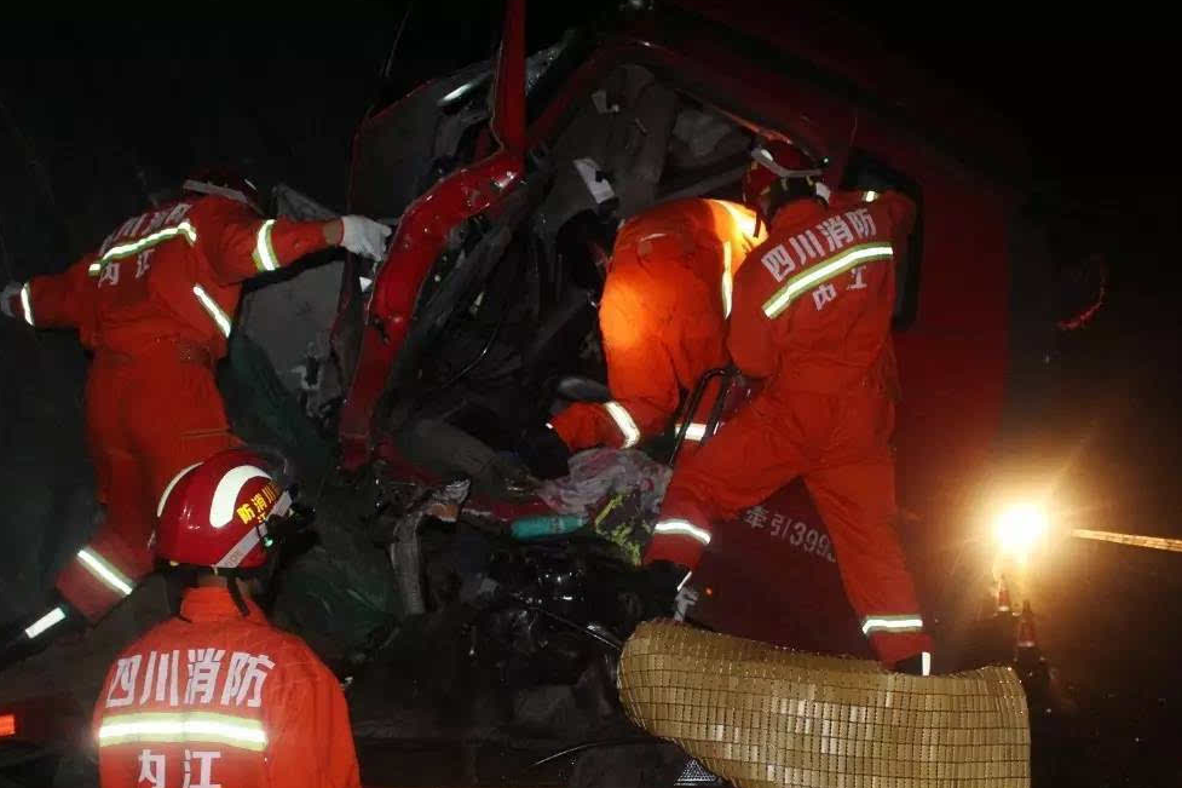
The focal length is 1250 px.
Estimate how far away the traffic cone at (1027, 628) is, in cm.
643.0
